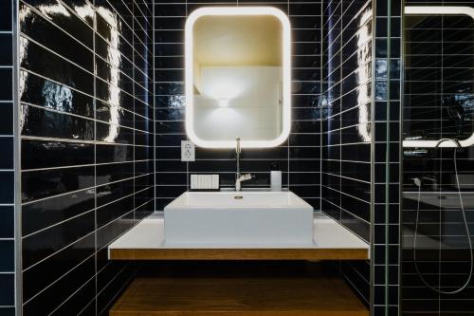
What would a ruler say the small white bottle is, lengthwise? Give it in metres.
0.14 m
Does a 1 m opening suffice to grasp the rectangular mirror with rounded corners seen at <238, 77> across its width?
yep
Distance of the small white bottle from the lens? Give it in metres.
1.90 m
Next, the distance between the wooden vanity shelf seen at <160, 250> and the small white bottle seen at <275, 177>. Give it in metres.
0.72 m
